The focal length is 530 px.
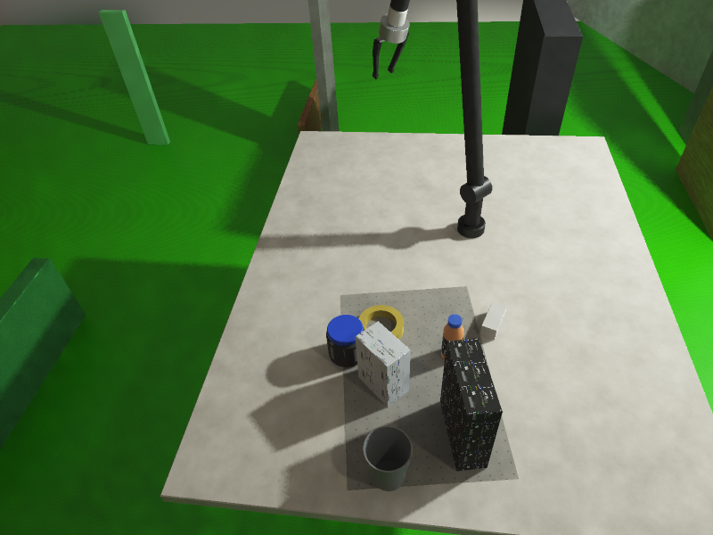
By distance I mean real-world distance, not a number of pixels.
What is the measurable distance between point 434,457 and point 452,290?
1.512ft

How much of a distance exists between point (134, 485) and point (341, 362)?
1.21 m

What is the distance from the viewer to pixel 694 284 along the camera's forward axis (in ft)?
8.07

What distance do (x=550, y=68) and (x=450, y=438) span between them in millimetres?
1343

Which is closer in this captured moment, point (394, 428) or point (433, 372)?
point (394, 428)

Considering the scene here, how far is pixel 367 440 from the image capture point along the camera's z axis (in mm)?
967

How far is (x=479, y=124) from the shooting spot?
4.278 feet

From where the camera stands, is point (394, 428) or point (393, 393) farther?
point (393, 393)

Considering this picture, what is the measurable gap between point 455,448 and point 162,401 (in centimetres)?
153.3

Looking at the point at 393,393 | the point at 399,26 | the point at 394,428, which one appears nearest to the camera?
the point at 394,428

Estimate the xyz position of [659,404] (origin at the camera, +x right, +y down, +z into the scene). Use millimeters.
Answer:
(637, 288, 1105)

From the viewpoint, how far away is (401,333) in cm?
125.8

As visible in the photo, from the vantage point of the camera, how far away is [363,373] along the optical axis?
1152mm

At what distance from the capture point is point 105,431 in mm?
2077

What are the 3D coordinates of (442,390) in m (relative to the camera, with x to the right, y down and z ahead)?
(0.179, 0.256, 1.091)

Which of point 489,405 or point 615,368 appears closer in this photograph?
point 489,405

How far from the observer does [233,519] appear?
71.30 inches

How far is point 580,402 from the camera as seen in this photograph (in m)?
1.12

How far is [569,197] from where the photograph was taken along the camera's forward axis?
5.297 feet

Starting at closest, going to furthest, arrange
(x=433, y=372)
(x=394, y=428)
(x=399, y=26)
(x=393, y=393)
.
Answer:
(x=394, y=428) < (x=393, y=393) < (x=433, y=372) < (x=399, y=26)

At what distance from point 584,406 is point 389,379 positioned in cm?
42.4

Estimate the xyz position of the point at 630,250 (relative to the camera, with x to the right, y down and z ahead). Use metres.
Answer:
(0.750, -0.048, 1.437)

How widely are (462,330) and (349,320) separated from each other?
250 millimetres
